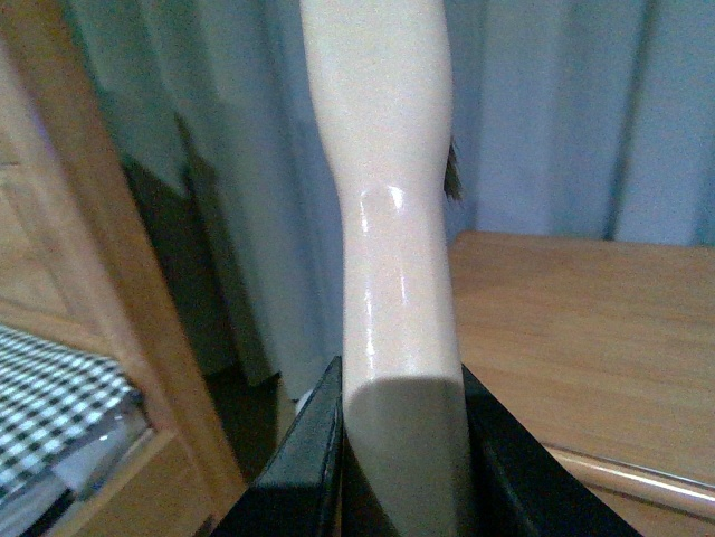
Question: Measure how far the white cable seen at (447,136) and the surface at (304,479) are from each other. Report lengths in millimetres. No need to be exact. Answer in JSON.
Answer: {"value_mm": null}

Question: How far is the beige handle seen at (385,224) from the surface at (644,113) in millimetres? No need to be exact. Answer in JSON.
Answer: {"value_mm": 647}

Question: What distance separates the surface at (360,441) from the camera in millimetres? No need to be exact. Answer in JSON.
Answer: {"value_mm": 76}

